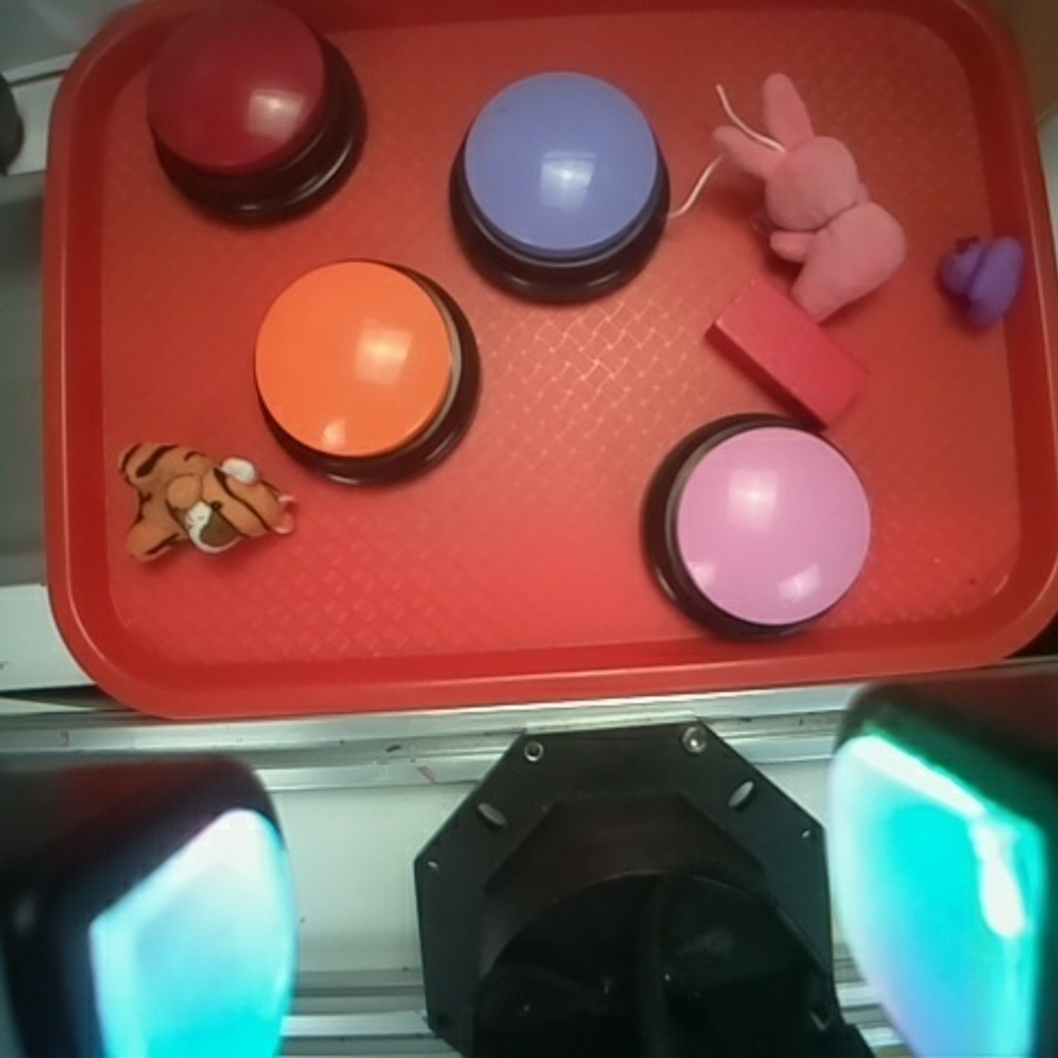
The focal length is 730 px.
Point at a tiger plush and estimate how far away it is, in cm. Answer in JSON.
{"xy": [197, 501], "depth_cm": 25.3}
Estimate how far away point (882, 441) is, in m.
0.288
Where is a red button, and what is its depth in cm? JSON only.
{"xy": [236, 80], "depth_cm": 25.3}
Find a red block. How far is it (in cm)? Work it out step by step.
Location: (787, 353)
Edge pixels: (732, 300), (843, 411)
Apparent size = √((843 − 732)² + (411 − 300)²) = 157 px
Real size ≈ 5.9 cm
Distance from the camera = focal length × real size ÷ apparent size = 730 × 5.9 ÷ 157 = 27.4 cm
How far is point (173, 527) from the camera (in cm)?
26.0
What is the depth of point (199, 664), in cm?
27.4
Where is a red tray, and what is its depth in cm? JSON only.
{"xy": [556, 607], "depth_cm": 28.1}
